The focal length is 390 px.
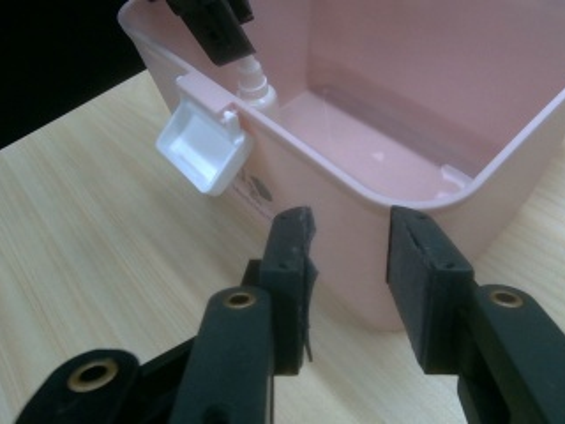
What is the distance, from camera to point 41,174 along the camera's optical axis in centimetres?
34.8

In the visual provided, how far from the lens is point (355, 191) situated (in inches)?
4.13

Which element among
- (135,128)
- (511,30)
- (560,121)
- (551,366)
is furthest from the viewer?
(135,128)

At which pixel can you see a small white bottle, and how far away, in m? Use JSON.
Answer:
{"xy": [255, 85], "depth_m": 0.264}

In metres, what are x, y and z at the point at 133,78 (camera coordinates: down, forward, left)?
(-0.140, 0.414, 0.155)

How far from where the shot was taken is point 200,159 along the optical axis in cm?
17.4

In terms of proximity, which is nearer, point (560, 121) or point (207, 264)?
point (560, 121)

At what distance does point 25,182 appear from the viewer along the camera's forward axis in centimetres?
34.4

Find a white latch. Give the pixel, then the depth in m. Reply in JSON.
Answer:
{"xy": [203, 147], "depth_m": 0.174}

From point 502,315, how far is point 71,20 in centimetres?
64.0

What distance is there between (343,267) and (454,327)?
113mm

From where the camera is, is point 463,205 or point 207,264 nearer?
point 463,205

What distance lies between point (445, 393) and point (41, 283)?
0.270 m

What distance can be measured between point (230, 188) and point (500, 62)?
0.197m

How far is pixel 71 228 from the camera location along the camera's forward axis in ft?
1.001

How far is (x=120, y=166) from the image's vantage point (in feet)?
1.105

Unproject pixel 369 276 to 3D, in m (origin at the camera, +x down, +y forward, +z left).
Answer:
(0.028, 0.167, -0.039)

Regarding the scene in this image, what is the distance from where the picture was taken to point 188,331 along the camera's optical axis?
238 millimetres

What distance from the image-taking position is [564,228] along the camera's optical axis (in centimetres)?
23.1
